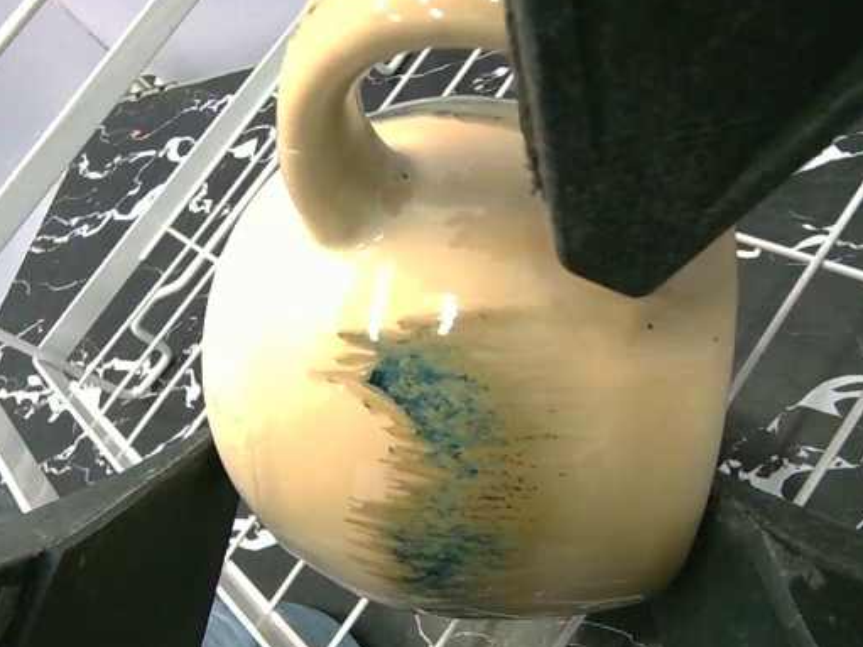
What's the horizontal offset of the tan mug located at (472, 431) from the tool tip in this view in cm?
right 0.7
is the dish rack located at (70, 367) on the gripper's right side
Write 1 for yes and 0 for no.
0
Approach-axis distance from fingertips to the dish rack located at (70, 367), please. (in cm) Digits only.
11.7
